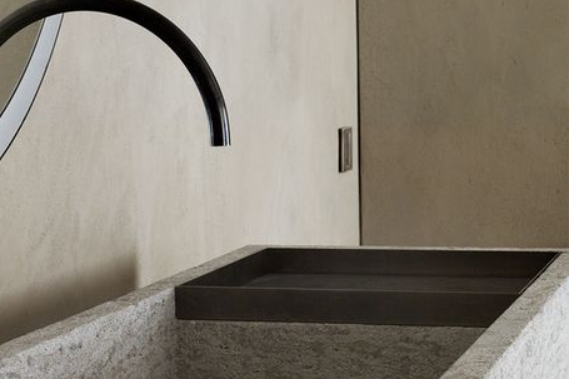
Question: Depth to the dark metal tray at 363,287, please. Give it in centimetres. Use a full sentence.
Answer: The dark metal tray at 363,287 appears at a camera distance of 253.9 cm.

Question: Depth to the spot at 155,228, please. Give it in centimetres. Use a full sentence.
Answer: The spot at 155,228 appears at a camera distance of 274.0 cm.

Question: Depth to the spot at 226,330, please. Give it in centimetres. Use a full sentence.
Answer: The spot at 226,330 appears at a camera distance of 233.1 cm.

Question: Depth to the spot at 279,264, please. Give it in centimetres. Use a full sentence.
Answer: The spot at 279,264 appears at a camera distance of 270.0 cm.

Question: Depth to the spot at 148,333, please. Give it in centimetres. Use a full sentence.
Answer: The spot at 148,333 appears at a camera distance of 226.1 cm.

